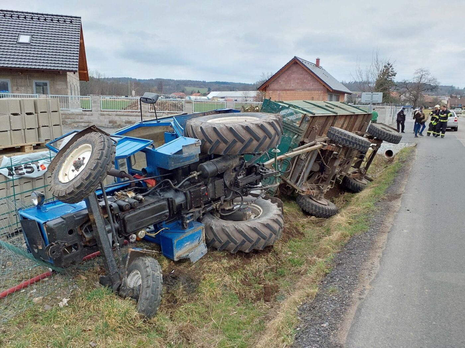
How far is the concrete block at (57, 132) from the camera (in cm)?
634.8
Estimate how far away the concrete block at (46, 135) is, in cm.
611.7
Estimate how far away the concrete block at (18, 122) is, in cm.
566.8
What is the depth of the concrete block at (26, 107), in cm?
580.5
